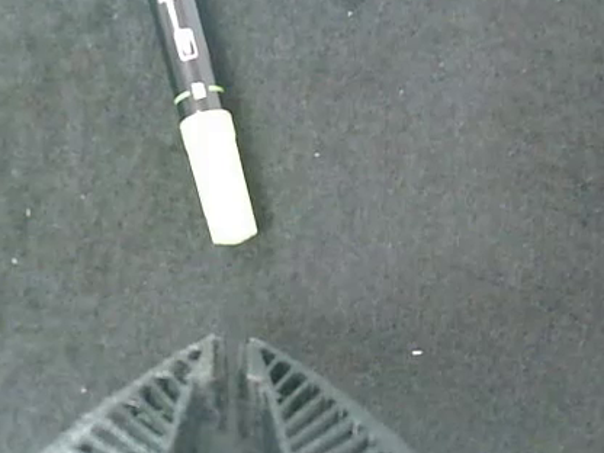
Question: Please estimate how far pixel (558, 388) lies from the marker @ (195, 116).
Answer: approx 97 millimetres

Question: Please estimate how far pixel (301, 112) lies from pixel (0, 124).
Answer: approx 65 millimetres

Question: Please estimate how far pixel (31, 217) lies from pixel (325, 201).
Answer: approx 64 millimetres

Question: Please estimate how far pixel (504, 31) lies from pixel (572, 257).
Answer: approx 52 millimetres

